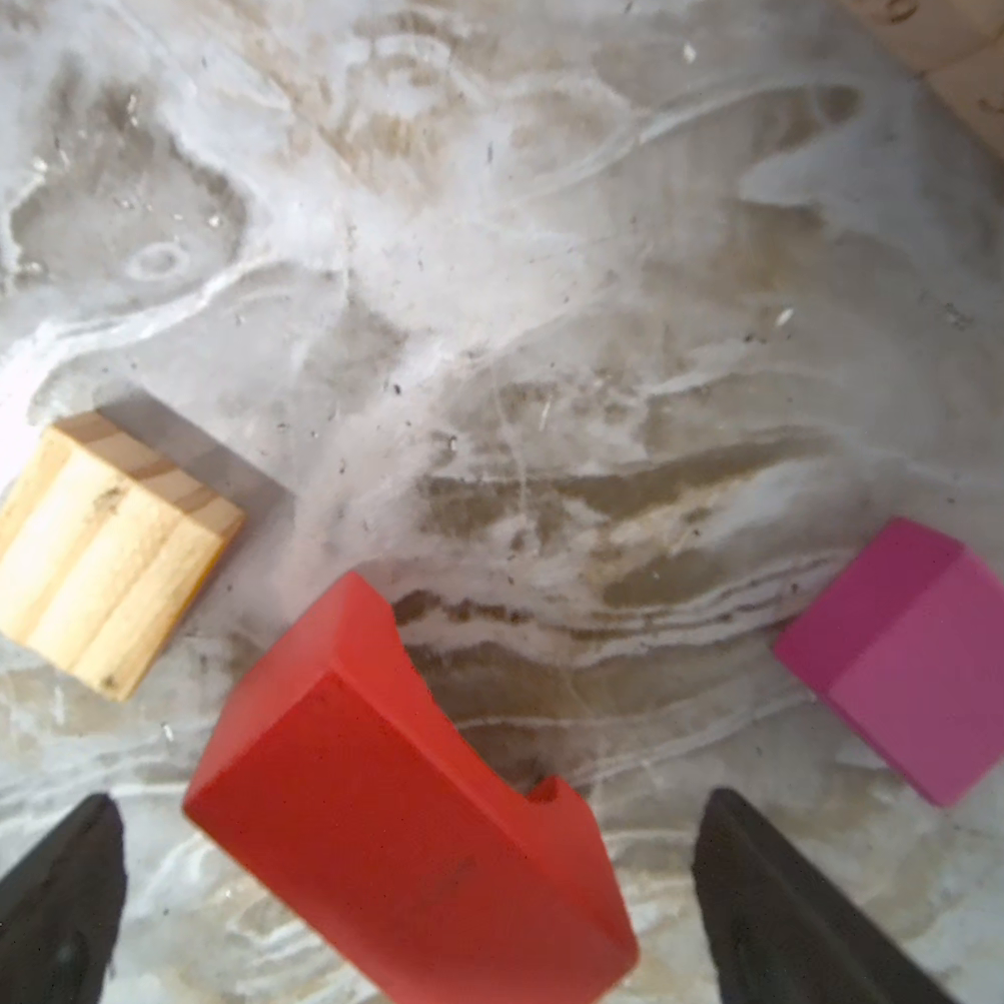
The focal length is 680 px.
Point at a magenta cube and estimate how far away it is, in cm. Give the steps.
Position in the image: (917, 643)
Edge pixels: (860, 733), (1002, 585)
Apparent size = √((1002 − 860)² + (733 − 585)²) = 205 px
Physical size ≈ 2.9 cm
Depth = focal length × physical size ÷ apparent size = 680 × 2.9 ÷ 205 = 9.6 cm
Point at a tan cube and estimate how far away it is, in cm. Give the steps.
Position in the image: (109, 535)
Edge pixels: (7, 496), (184, 610)
Apparent size = √((184 − 7)² + (610 − 496)²) = 211 px
Physical size ≈ 2.9 cm
Depth = focal length × physical size ÷ apparent size = 680 × 2.9 ÷ 211 = 9.3 cm
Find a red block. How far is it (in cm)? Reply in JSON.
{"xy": [449, 877], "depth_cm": 8.7}
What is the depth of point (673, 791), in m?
0.122
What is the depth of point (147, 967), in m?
0.127
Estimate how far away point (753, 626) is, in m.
0.117
